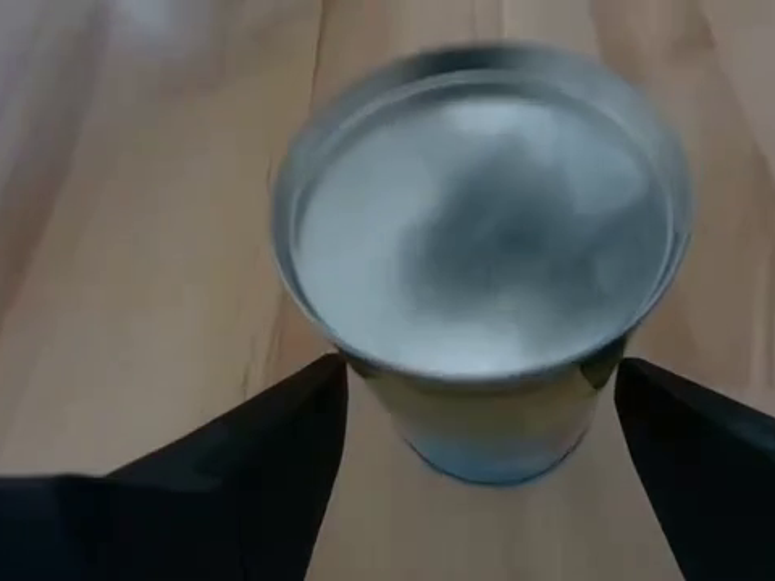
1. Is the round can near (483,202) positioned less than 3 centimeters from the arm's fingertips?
no
